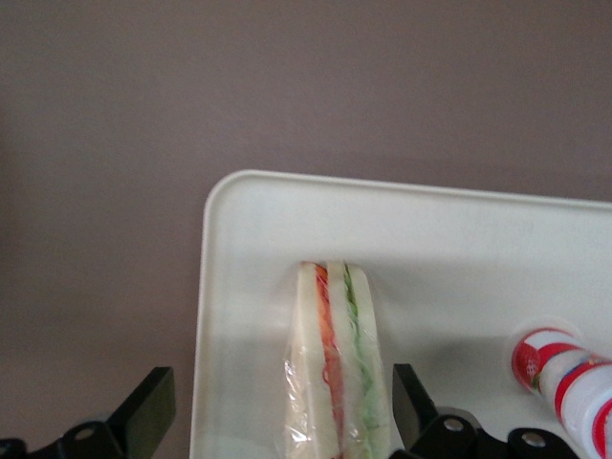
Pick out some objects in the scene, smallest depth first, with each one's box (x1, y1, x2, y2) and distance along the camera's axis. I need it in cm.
1. wrapped sandwich: [285, 262, 390, 459]; 19.6 cm
2. red and white bottle: [512, 328, 612, 459]; 23.0 cm
3. white plastic tray: [190, 171, 612, 459]; 26.6 cm

